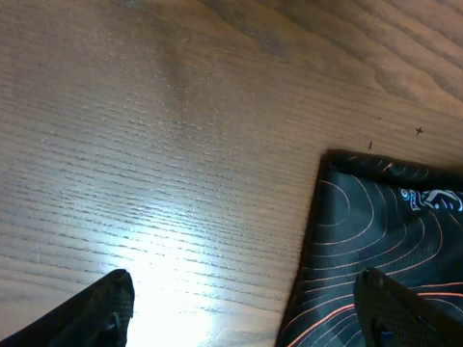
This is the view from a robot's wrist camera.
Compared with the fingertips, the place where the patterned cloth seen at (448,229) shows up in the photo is higher.
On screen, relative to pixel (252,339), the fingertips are higher.
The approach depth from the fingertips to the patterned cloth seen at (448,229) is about 13 centimeters.
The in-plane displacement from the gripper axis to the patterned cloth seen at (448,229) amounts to 16 centimeters to the right and 8 centimeters down.
